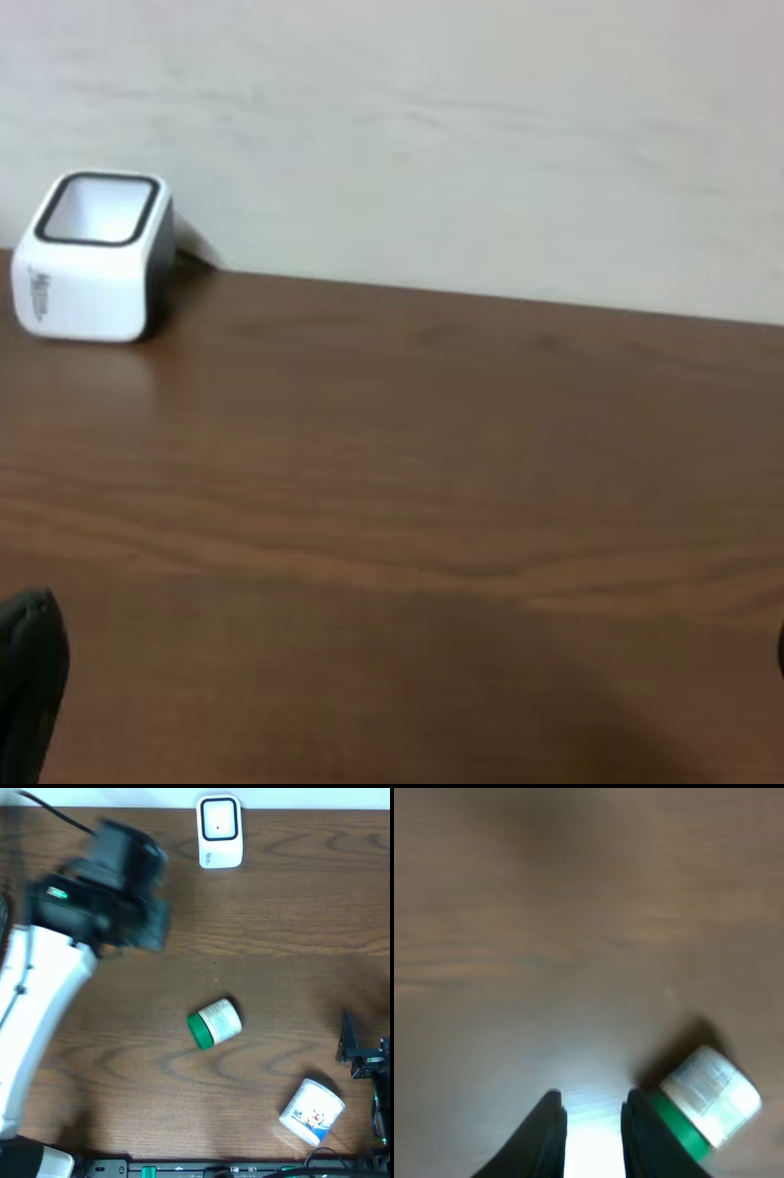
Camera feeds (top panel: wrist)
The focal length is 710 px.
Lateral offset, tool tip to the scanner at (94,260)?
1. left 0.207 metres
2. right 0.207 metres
1.

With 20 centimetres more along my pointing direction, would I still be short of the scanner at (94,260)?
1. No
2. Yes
2.

